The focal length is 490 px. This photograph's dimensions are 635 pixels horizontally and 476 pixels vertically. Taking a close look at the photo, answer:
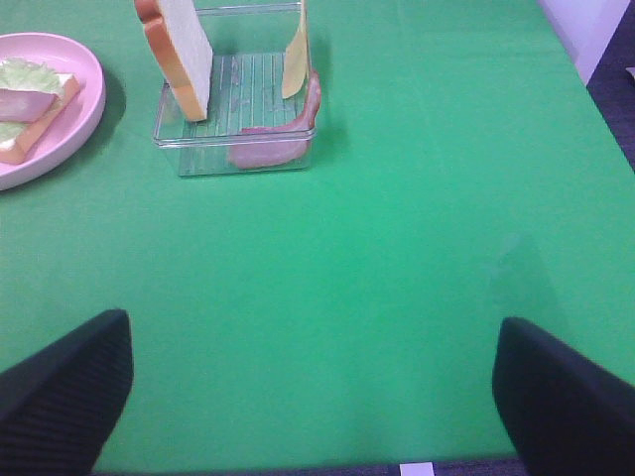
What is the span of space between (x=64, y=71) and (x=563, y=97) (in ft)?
1.63

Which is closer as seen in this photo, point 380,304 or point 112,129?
point 380,304

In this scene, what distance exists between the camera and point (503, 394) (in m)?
0.12

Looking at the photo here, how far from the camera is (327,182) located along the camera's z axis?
432 mm

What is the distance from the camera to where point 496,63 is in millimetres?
514

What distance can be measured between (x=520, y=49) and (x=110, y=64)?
0.44 m

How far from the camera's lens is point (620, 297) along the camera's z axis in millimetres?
358

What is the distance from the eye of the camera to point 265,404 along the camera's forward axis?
326 mm

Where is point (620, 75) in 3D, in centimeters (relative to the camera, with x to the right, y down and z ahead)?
(87.1, -41.8, 144.2)

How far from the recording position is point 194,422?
321mm

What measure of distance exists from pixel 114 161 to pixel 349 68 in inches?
9.90

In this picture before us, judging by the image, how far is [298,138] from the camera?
1.337 ft

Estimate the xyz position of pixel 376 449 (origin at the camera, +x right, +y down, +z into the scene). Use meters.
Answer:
(0.036, 0.140, 0.307)

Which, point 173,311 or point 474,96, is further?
point 474,96

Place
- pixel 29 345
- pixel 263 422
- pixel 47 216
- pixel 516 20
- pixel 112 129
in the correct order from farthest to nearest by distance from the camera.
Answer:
1. pixel 516 20
2. pixel 112 129
3. pixel 47 216
4. pixel 29 345
5. pixel 263 422

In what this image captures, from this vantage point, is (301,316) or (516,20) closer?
(301,316)

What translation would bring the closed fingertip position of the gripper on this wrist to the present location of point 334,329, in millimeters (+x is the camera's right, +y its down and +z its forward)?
(12, 46, 232)

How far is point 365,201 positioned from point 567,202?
0.16 metres

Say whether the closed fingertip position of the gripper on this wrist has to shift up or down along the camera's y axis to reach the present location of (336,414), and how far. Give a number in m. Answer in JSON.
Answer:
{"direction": "down", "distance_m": 0.093}

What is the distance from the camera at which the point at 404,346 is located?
13.53 inches

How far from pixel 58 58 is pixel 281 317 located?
37.9cm

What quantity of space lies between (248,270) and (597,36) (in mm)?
440

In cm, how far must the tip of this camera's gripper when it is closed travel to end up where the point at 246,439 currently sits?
22.5

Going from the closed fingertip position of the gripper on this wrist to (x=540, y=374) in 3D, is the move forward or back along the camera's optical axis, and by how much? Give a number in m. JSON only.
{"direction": "back", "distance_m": 0.019}

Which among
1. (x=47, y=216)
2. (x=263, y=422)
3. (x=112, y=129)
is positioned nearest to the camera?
(x=263, y=422)

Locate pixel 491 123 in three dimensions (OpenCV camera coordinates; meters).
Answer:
(0.162, -0.091, 0.465)

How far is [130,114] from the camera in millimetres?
495
